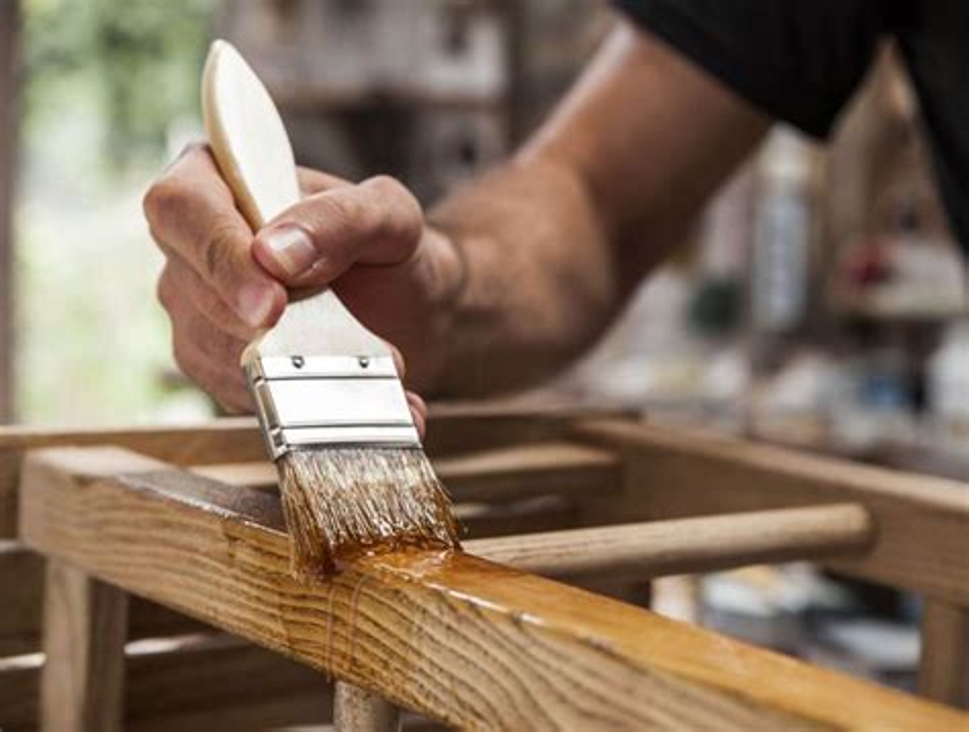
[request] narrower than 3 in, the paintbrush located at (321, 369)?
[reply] Yes.
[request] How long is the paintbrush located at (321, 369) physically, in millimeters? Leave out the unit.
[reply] 171
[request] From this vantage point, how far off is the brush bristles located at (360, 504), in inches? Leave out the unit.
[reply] 28.4
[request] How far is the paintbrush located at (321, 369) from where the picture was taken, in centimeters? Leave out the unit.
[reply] 74.2
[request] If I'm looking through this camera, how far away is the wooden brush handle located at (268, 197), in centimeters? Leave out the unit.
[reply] 81.2
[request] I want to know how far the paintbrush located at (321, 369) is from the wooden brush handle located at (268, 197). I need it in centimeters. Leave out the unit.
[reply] 9.6
